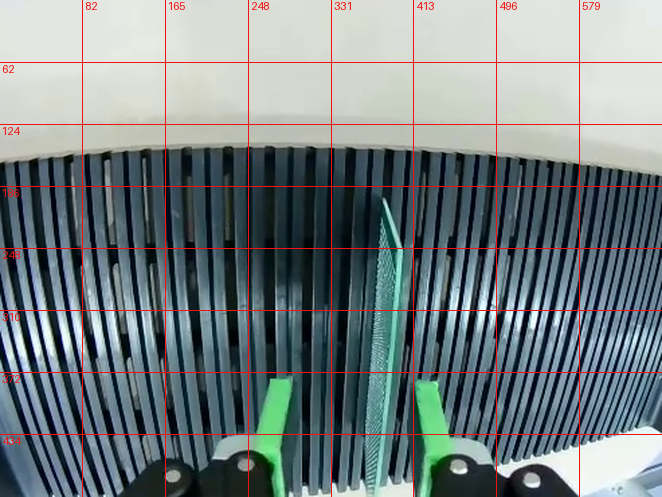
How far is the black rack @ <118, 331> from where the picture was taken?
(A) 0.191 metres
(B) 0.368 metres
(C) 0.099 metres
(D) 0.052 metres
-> A
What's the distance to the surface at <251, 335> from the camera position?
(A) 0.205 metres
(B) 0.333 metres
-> A
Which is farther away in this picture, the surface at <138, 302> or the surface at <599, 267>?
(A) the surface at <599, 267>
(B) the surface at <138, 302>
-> A
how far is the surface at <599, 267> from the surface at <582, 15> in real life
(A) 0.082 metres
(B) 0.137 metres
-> B
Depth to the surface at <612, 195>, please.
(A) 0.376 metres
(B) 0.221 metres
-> B
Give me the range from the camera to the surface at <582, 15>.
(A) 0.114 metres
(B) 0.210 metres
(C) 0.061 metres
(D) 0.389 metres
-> B
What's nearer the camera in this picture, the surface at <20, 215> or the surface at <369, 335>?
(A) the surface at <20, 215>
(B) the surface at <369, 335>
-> A
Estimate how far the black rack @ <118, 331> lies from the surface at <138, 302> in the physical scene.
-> 0.016 metres
